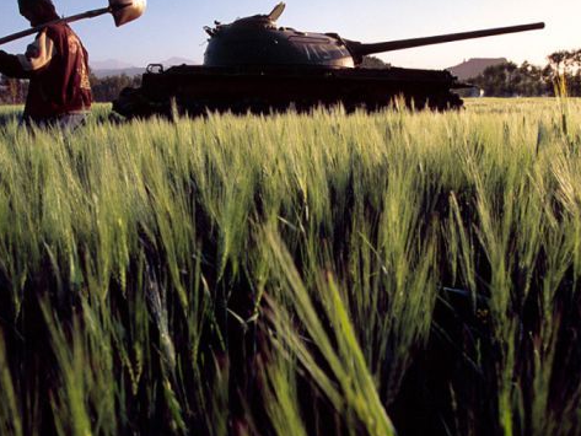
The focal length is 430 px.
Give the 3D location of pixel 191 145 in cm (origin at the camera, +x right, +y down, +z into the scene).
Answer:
(-28, -21, 119)

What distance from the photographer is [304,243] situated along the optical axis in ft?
2.35

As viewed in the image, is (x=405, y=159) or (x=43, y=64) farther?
(x=43, y=64)

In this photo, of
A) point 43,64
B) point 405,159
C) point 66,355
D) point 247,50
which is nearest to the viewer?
point 66,355

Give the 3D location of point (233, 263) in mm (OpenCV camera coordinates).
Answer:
(-81, 63, 606)

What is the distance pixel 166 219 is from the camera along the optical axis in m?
0.64

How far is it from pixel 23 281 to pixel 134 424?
0.27 m

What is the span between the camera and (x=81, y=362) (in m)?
0.36

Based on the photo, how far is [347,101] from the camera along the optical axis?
5894 mm

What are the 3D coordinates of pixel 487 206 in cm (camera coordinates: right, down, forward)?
(33, -2, 76)

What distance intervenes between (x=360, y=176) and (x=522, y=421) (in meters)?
0.66

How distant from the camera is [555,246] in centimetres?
63

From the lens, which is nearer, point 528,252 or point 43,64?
point 528,252

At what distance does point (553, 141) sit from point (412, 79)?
510cm

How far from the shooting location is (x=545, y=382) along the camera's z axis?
0.40m

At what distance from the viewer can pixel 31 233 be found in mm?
595

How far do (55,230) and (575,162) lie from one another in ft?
3.44

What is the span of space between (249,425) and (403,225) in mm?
348

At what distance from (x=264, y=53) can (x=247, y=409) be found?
5699mm

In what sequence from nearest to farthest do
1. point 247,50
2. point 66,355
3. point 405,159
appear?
point 66,355, point 405,159, point 247,50

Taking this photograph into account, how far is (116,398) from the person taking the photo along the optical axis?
17.1 inches

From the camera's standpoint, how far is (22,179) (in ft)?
2.80

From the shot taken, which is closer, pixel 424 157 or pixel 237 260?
pixel 237 260
